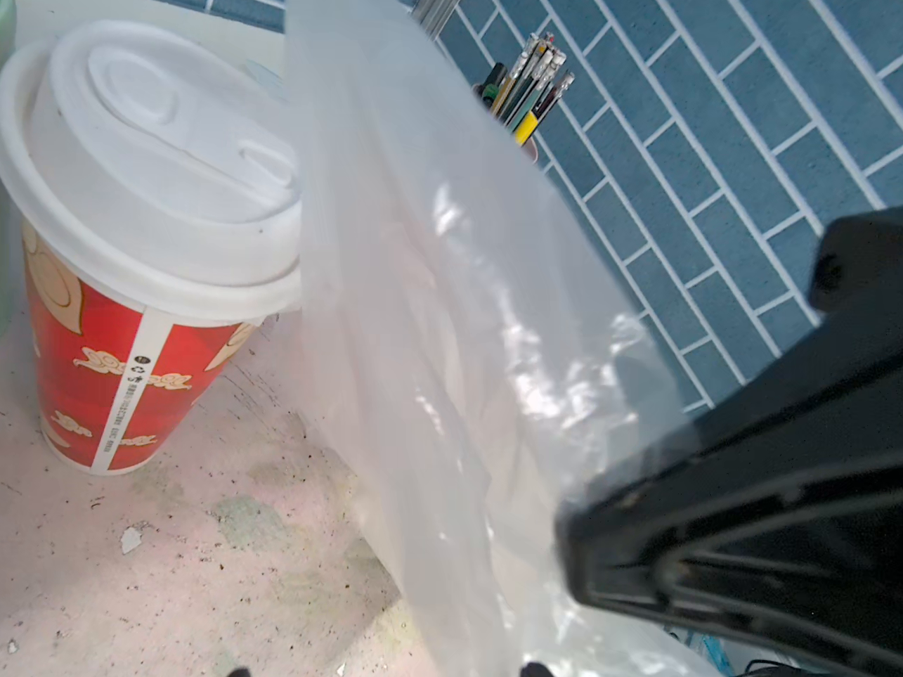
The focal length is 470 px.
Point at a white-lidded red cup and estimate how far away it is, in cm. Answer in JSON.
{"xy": [143, 155], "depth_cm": 11.7}
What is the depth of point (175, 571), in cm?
24.8
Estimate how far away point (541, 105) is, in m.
0.436
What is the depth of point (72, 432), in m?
0.207
